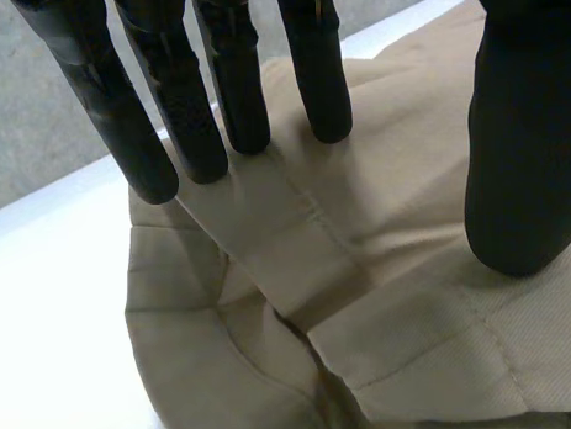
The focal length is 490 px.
**So how far away from us is the surface at (41, 128) in this picture, in metres?**
Looks like 0.618 m.

**How far do you reckon the surface at (4, 125) is from the surface at (27, 94), in metres?**
I get 0.047 m.

**Estimate the distance from the camera to the surface at (33, 206). Give it in metres.**
Close to 0.575 m.

**The surface at (396, 10) further away than the surface at (27, 94)?**
yes

**Identify the one closer to the camera: the surface at (374, 24) or the surface at (4, 125).**
It looks like the surface at (4, 125) is nearer.

**If you measured straight from the surface at (374, 24) to the surface at (33, 206) with a ruler, what would you get, in metres?**
About 0.542 m.

**Quick one: depth of the surface at (20, 58), in metres?**
I'd say 0.590 m.

